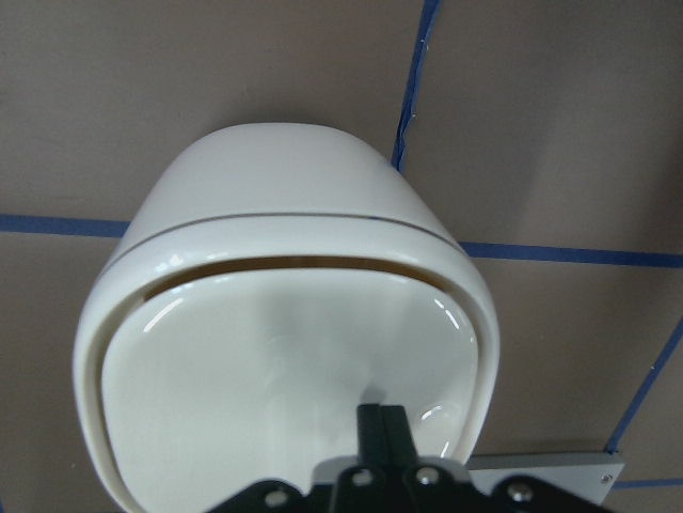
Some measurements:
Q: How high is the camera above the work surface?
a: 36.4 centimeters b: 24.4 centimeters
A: b
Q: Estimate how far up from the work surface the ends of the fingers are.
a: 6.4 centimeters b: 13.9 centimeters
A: b
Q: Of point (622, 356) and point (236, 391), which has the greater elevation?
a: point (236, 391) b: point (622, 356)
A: a
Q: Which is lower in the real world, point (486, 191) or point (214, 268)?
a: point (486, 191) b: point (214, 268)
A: a
